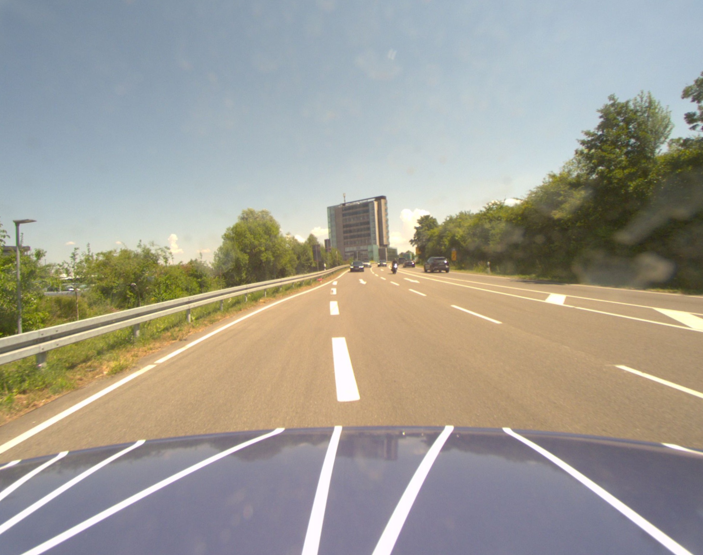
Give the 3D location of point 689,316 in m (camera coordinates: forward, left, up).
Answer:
(8.72, -8.53, -0.97)

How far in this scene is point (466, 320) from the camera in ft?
28.5

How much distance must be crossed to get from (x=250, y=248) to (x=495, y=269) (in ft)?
88.0

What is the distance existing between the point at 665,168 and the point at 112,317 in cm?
3022

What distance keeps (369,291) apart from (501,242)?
874 inches

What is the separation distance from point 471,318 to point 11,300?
15.6 m

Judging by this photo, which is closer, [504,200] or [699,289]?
[699,289]

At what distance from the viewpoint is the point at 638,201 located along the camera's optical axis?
1775 cm

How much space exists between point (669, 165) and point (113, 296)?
99.1 ft

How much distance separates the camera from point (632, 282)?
57.2ft

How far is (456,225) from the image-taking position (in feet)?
173

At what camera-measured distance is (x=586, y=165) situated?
1957 cm

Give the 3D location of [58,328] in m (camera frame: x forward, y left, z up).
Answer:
(14.52, 13.33, -2.29)

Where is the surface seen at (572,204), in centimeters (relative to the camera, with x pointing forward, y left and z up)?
(2293, -1508, 503)

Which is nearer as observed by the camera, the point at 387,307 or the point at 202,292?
the point at 387,307

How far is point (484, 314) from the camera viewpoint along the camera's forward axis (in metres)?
9.60

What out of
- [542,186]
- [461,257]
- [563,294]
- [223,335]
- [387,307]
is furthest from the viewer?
[461,257]

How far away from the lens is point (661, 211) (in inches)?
659

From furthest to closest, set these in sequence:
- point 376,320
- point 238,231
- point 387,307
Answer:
point 238,231
point 387,307
point 376,320

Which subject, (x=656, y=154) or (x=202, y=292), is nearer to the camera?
(x=656, y=154)

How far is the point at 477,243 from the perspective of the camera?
132ft

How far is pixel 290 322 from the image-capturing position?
29.8 feet

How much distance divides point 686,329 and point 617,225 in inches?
635
